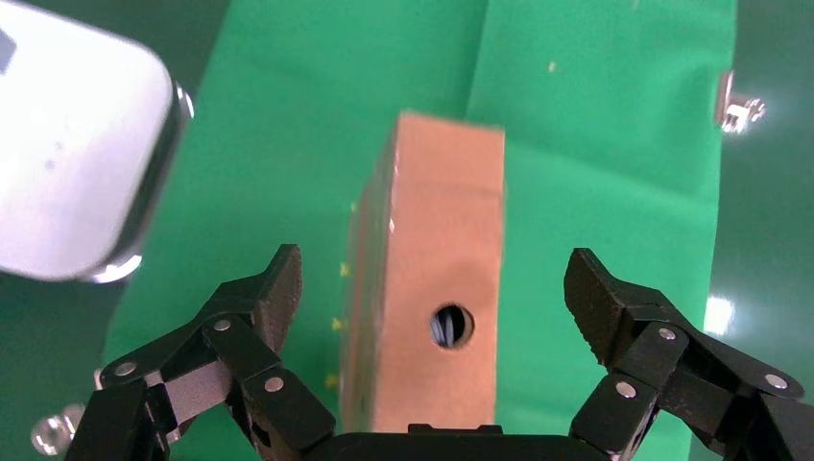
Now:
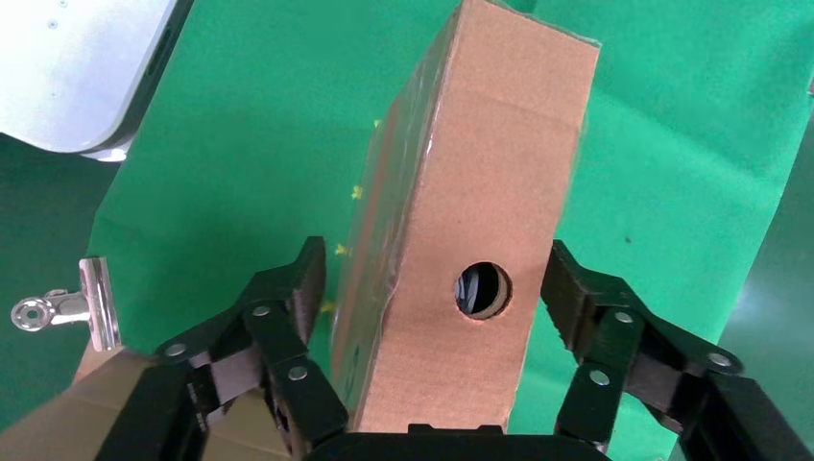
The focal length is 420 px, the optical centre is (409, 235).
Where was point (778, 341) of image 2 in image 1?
[752, 340]
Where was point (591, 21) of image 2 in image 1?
[519, 95]
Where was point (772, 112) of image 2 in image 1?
[687, 143]
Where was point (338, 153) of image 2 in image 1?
[323, 236]
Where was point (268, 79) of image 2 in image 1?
[255, 183]
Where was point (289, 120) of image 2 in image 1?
[277, 215]
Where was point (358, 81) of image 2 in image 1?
[332, 173]
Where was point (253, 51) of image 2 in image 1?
[240, 163]
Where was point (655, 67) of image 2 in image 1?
[580, 122]
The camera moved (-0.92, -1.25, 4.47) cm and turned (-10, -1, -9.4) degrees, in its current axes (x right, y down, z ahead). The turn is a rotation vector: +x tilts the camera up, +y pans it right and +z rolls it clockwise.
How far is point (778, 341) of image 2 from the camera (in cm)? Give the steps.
Same point in image 1: (752, 340)
Lens distortion: small
With the camera's turn undone = (752, 340) rotated by (10, 1, 9.4) degrees = (735, 319)
Parallax in x = 735 - 778 = -43 px
Pixels from centre = 735 - 409 = 326 px
Depth = (focal length * move right - pixels from centre * move ahead) / parallax = (420 * (-0.92) - 326 * 4.47) / (-43) = (-386.4 - 1457.22) / (-43) = -1843.62 / (-43) = 42.9 cm
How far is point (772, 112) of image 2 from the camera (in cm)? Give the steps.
Same point in image 1: (687, 143)
Lens distortion: small
With the camera's turn undone = (687, 143) rotated by (10, 1, 9.4) degrees = (729, 112)
Parallax in x = 729 - 772 = -43 px
Pixels from centre = 729 - 409 = 320 px
Depth = (focal length * move right - pixels from centre * move ahead) / parallax = (420 * (-0.92) - 320 * 4.47) / (-43) = (-386.4 - 1430.4) / (-43) = -1816.8 / (-43) = 42.3 cm
